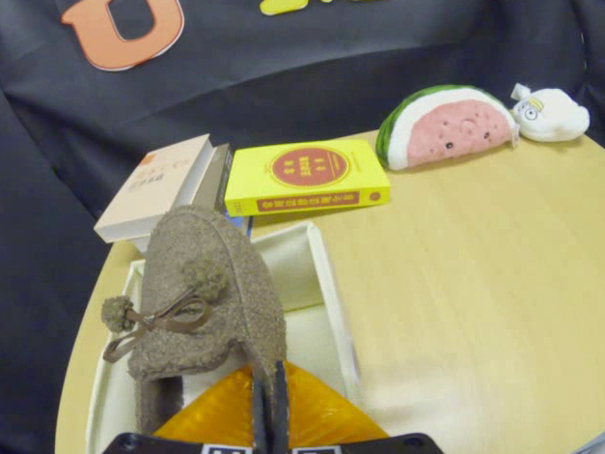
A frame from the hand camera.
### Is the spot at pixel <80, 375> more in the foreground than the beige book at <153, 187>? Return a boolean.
true

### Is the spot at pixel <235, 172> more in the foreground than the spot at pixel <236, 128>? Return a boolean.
true

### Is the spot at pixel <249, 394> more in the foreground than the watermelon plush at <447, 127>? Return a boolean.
true

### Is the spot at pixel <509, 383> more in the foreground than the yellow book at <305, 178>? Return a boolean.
true

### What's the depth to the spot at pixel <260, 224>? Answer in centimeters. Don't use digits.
fifty-two centimetres

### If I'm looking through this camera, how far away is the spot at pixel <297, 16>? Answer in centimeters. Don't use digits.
fifty-eight centimetres

